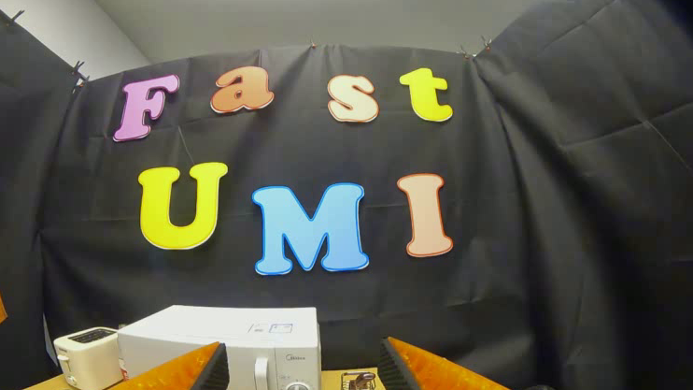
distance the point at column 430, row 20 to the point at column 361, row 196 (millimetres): 2056
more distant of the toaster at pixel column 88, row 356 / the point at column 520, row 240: point at column 520, row 240
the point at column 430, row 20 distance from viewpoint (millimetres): 1996
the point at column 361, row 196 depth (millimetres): 939
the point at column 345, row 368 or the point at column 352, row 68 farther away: point at column 352, row 68
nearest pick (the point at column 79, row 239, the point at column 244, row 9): point at column 79, row 239
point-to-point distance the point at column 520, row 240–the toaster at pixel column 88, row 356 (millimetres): 1332
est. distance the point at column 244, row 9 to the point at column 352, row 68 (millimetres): 1534
